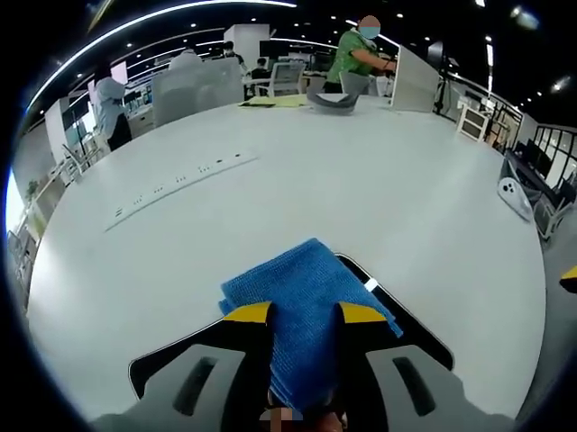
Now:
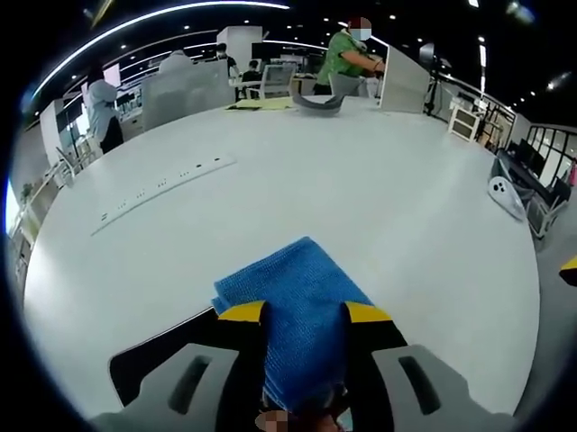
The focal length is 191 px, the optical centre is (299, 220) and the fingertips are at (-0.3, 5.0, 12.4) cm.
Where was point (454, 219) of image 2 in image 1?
[465, 218]
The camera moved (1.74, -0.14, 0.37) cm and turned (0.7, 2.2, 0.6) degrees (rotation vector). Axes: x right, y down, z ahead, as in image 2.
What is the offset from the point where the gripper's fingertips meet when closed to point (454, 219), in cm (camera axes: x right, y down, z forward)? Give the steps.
In image 1: (465, 218)
Lens distortion: too large to triangulate
Estimated depth ≈ 21.8 cm
Right of the camera ≈ 23.5 cm
Down from the camera ≈ -0.1 cm
From the fingertips = (right, down, depth) - fingertips = (23.5, -0.1, 21.8) - (-0.3, 5.0, 12.4) = (23.8, -5.1, 9.4) cm
Is that point where the fingertips would close? no
